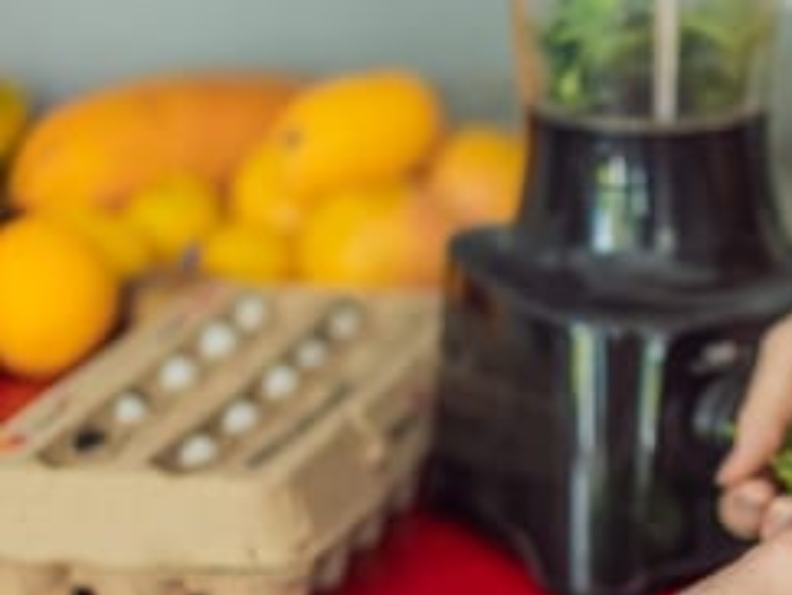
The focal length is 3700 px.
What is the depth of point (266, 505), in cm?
157.3
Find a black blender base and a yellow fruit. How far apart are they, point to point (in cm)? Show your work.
Black blender base: pixel (610, 351), depth ≈ 161.5 cm
Yellow fruit: pixel (355, 132), depth ≈ 187.7 cm
Gap across the image ≈ 19.4 cm
Depth gap = 187.7 − 161.5 = 26.2 cm
Total distance = √(gap across the image² + depth gap²) = √(19.4² + 26.2²) = 32.6 cm
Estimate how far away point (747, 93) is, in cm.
175.3
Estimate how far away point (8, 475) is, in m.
1.573
